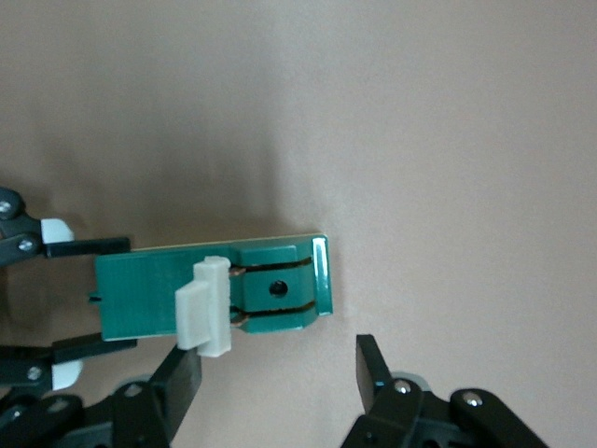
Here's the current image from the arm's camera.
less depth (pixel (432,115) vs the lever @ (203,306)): lever @ (203,306)
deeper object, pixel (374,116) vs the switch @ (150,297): pixel (374,116)
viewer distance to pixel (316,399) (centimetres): 22.2
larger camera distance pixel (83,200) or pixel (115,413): pixel (83,200)
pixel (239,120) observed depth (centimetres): 21.2
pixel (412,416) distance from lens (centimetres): 9.9
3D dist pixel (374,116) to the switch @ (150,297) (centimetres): 16.3
